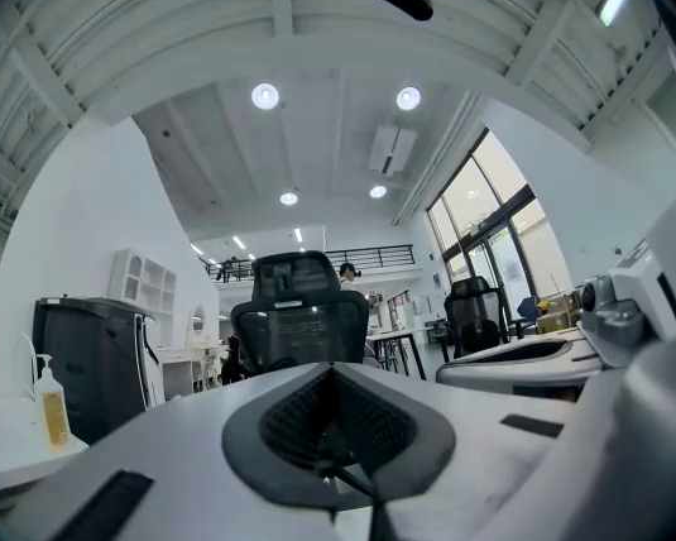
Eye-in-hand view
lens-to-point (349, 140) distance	4.78 meters.
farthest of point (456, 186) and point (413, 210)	Point (413, 210).
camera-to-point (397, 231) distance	7.01 meters.
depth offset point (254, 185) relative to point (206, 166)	1.25 meters.
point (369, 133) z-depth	4.57 meters.
